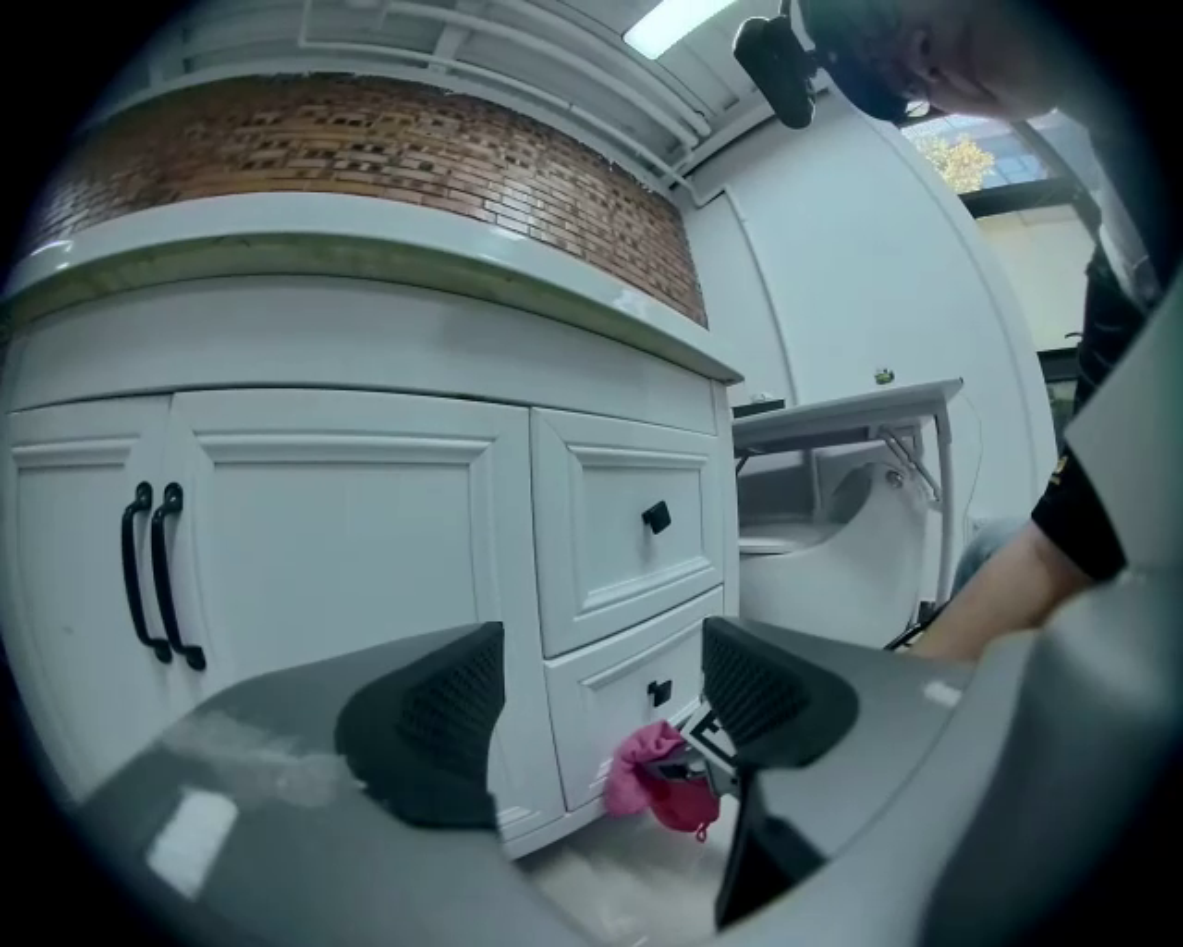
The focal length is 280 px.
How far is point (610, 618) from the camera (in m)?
0.264
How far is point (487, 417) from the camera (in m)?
0.211
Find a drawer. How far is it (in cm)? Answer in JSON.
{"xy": [610, 574], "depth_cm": 27.5}
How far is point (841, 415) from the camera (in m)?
0.529
